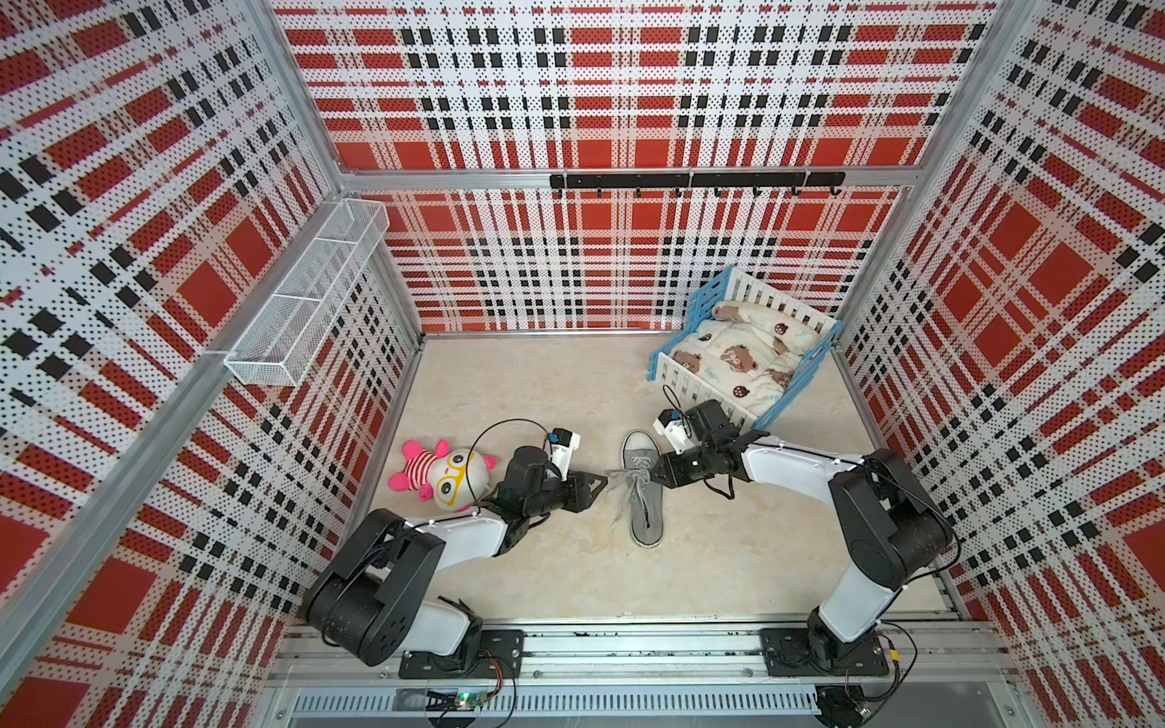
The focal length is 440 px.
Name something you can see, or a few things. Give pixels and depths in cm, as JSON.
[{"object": "black hook rail", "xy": [598, 180], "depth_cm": 89.9}, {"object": "green circuit board", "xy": [435, 700], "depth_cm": 73.6}, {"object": "white wire mesh basket", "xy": [277, 347], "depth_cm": 69.8}, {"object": "bear print blanket", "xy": [755, 357], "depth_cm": 103.9}]
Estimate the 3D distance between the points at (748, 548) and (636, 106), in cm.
86.8
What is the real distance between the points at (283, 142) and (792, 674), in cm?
125.3
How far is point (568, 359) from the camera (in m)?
1.18
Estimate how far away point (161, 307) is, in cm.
56.6
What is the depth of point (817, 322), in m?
1.00
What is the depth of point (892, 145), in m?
0.88
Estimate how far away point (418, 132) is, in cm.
86.0
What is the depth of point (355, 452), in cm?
99.4
